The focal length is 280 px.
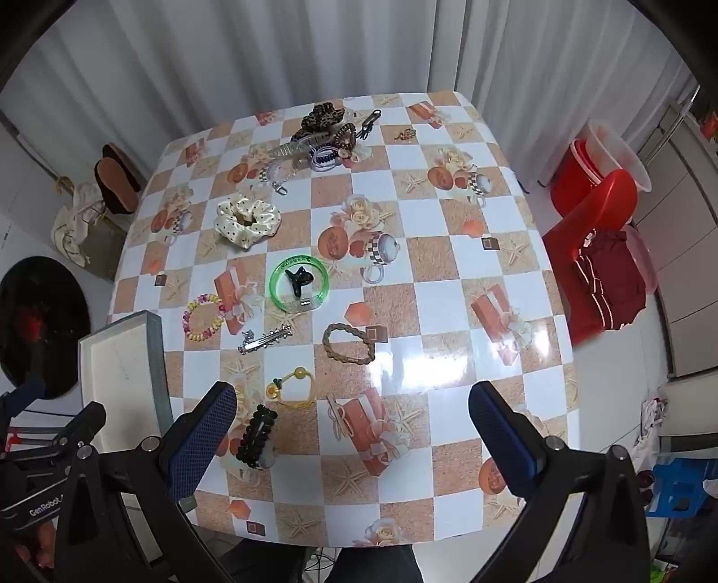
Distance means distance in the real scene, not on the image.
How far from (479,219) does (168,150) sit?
2.317 feet

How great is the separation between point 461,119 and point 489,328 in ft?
1.395

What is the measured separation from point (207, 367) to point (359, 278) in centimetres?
23.6

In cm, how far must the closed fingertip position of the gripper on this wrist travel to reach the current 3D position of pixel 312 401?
19.9

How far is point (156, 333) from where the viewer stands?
33.3cm

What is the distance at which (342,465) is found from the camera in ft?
0.924

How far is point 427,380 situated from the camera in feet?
1.002

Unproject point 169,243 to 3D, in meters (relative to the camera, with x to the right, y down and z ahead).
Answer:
(-0.317, -0.109, 0.397)

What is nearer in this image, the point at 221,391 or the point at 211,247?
the point at 221,391

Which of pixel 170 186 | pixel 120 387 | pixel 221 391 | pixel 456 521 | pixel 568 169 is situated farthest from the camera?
pixel 568 169

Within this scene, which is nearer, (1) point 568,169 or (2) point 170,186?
(2) point 170,186

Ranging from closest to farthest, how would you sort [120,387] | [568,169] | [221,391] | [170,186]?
[221,391]
[120,387]
[170,186]
[568,169]

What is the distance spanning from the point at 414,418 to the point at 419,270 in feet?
0.603

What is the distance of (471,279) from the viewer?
13.31 inches

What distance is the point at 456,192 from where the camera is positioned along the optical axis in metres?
0.383

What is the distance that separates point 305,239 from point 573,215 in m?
0.807

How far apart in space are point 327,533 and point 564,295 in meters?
0.902

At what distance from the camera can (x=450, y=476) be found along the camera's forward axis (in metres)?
0.266

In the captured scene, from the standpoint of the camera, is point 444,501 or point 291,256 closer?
point 444,501

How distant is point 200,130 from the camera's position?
0.654 meters

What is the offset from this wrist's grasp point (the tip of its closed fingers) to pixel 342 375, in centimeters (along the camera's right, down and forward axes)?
(-1.2, 4.4, 18.6)

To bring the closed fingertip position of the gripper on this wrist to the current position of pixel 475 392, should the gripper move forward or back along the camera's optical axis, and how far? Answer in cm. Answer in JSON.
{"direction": "back", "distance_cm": 3.0}

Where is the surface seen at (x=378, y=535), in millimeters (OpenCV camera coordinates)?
(32, 277, 247)

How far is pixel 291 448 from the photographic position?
29.2 centimetres

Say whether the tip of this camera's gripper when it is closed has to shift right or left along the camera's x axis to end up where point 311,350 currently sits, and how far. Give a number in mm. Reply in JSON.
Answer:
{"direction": "left", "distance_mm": 49}

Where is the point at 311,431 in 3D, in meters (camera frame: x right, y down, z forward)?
(-0.047, 0.146, 0.297)

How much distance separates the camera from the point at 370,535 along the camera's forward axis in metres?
0.247
